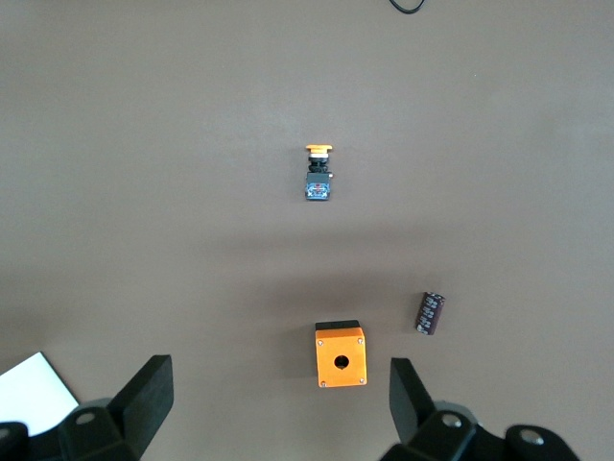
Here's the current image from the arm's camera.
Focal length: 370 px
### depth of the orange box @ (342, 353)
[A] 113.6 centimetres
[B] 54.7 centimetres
B

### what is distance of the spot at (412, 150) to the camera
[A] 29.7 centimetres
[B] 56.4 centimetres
B

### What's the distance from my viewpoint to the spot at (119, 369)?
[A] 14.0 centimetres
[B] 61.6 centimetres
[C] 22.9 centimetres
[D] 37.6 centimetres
B

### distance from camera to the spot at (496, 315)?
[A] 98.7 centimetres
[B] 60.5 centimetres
B

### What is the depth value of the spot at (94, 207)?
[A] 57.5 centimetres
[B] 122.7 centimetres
A

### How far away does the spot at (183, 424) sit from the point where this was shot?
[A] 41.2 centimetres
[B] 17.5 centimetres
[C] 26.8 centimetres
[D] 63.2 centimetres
D

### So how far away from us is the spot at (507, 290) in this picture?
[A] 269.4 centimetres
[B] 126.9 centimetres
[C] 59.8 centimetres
C

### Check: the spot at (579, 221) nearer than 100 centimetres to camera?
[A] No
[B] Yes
B

